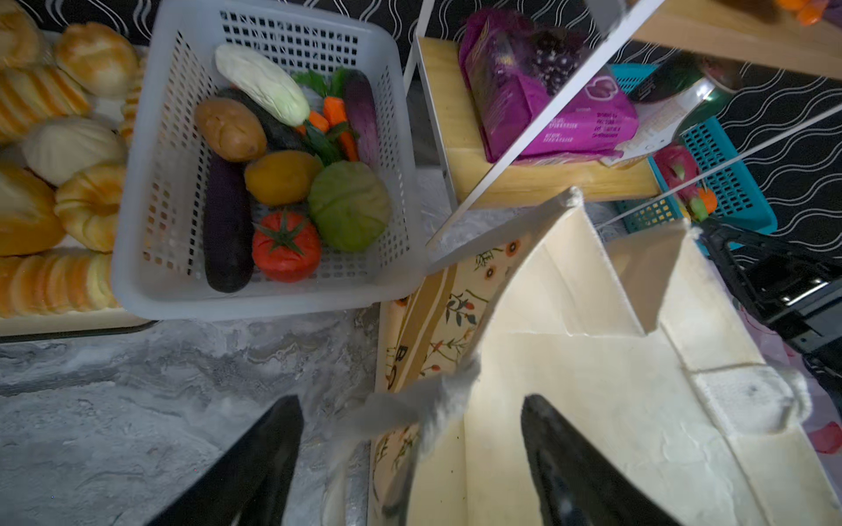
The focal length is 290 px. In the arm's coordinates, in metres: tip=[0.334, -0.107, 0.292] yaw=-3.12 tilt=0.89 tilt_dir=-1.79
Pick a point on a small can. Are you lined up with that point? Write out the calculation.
Small can: pixel (694, 84)
Spot straight below the gripper: (386, 405)
Error right in the image ≈ 0.262 m
Error up in the image ≈ 0.227 m
Image right, in the arm's axes = (cos(yaw), sin(yaw)) = (cos(-3.12), sin(-3.12)) = (-1.000, -0.022)
Image up, in the arm's axes = (-sin(yaw), cos(yaw)) = (0.022, -1.000)
Move = error right × image right + error up × image up = 0.262 × (-1.000, -0.022) + 0.227 × (0.022, -1.000) = (-0.257, -0.233) m
Target = tip + move = (0.334, -0.107) + (-0.257, -0.233) = (0.077, -0.340) m
Distance to move = √((-0.257)² + (-0.233)²) = 0.347 m
Lined up (within 0.02 m)? 0.347 ≥ 0.02, so no
